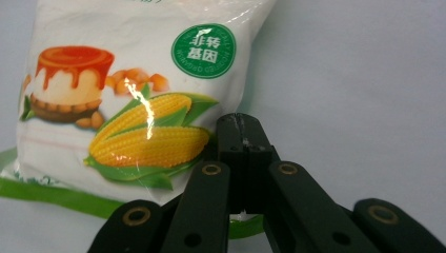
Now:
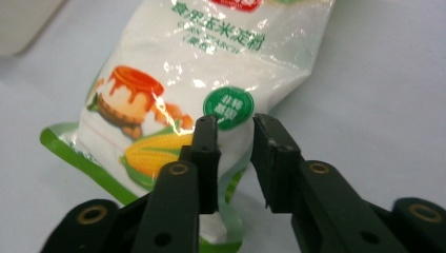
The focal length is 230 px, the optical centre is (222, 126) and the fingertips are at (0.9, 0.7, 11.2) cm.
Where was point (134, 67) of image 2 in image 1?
[64, 45]
